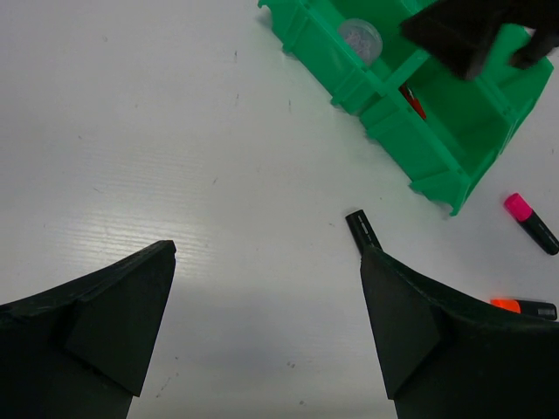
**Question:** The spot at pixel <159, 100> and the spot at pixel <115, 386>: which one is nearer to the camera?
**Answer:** the spot at pixel <115, 386>

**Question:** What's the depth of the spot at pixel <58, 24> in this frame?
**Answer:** approximately 0.355 m

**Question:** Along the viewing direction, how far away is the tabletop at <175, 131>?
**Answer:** approximately 0.370 m

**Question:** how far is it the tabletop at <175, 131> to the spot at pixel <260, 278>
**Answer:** approximately 0.184 m

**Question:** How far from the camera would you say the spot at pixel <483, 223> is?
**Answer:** approximately 0.469 m

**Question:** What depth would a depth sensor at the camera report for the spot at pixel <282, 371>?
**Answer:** approximately 0.359 m

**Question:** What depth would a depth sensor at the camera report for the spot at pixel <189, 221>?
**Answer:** approximately 0.359 m

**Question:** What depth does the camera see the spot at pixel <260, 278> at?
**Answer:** approximately 0.370 m

